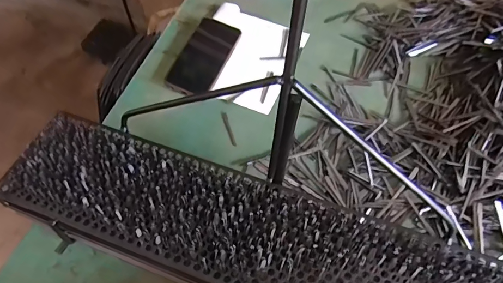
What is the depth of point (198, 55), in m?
0.629
